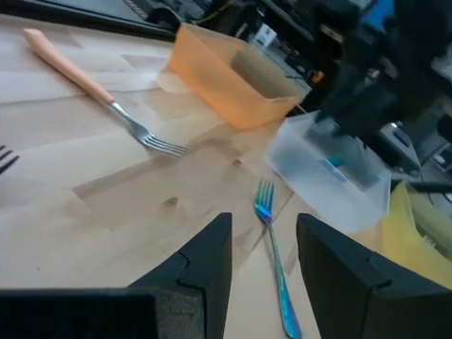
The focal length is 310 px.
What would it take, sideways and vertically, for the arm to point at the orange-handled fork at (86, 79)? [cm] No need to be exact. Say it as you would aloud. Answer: Seventeen centimetres left; four centimetres up.
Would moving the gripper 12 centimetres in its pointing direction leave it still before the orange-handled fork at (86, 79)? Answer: Yes.
